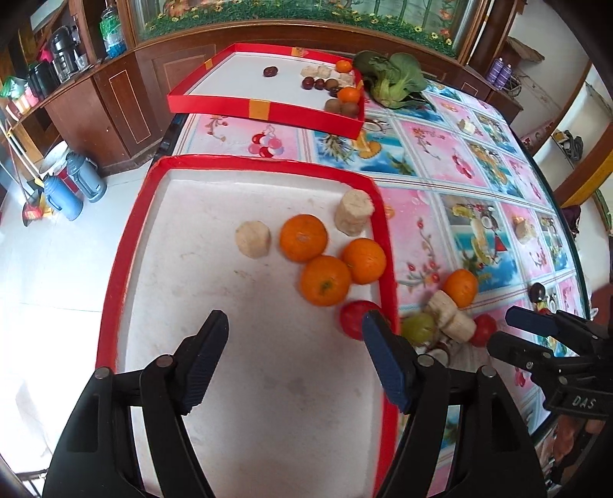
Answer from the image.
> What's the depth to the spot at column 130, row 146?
105.1 cm
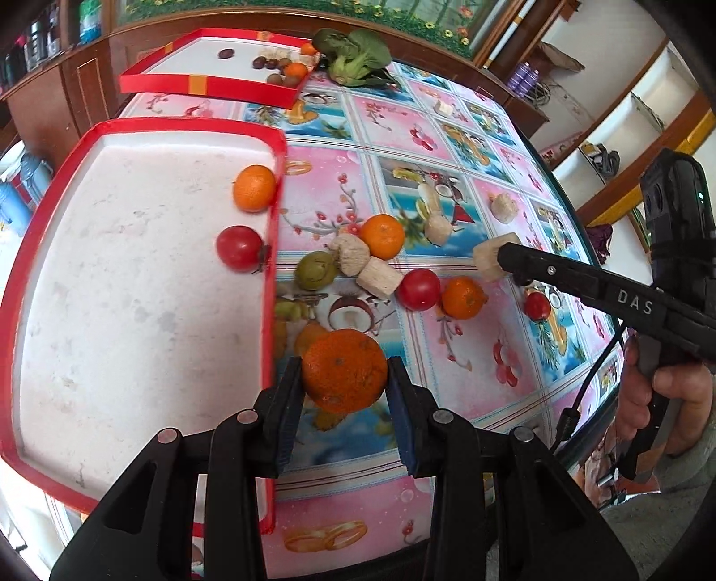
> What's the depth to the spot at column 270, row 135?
21.4 cm
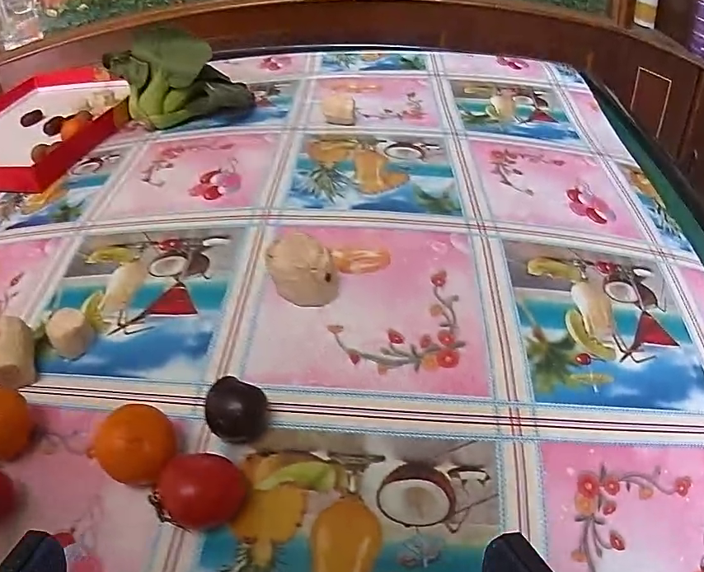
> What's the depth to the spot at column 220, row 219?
34.5 cm
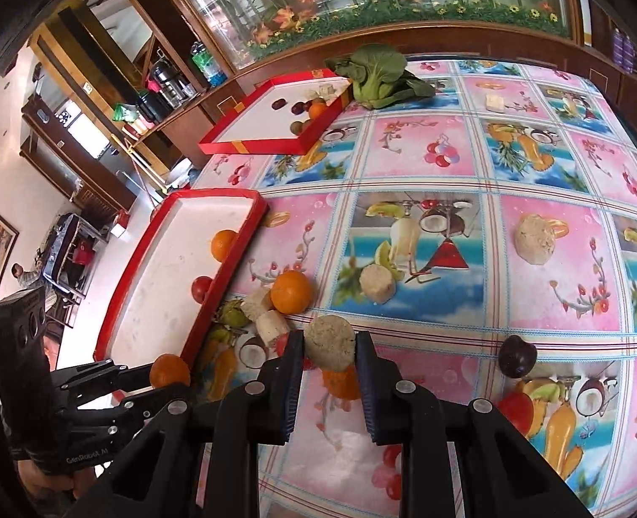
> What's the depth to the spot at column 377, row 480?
12.6 cm
